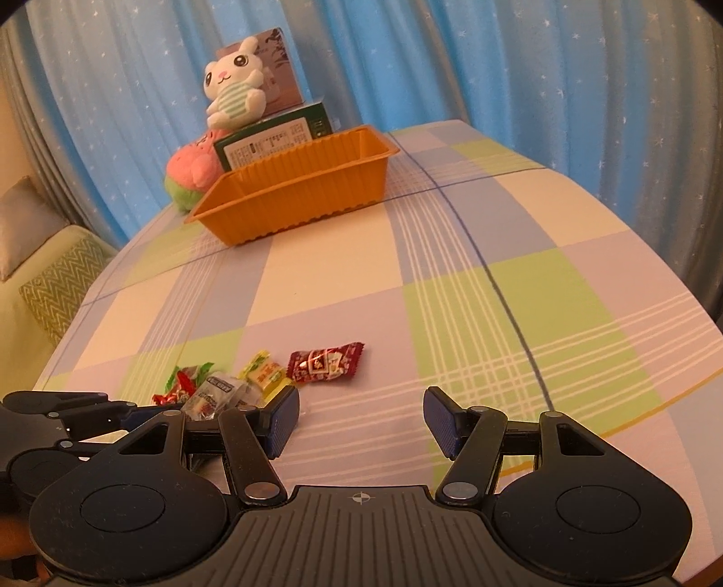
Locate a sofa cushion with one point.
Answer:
(59, 280)

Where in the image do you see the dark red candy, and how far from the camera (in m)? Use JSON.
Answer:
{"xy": [326, 364], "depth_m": 0.223}

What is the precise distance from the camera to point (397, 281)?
0.955 feet

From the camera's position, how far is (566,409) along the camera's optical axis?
165 mm

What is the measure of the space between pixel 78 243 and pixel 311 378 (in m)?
1.429

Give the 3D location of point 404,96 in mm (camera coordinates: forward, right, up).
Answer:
(749, 111, 566)

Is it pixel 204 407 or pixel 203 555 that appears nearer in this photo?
pixel 203 555

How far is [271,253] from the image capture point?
390 mm

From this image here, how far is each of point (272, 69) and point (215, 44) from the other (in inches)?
14.66

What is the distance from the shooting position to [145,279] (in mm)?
458

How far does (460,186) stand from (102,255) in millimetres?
1431

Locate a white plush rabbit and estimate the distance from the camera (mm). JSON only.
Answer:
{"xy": [233, 86], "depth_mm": 469}

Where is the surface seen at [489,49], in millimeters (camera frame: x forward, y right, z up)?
(588, 307, 638)

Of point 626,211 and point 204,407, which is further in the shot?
point 626,211

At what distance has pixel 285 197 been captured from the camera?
0.377 meters

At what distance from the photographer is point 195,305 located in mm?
356

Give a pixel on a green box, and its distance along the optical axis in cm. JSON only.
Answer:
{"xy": [271, 140], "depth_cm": 50.9}

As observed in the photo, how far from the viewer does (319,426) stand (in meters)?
0.205

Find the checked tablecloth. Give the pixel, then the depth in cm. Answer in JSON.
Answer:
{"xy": [452, 280], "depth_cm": 27.4}

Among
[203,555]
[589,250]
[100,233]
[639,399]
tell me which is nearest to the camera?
[203,555]

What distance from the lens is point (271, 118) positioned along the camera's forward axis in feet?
1.594

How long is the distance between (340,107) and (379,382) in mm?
726

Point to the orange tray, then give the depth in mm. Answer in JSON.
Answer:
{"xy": [298, 185], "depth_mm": 365}
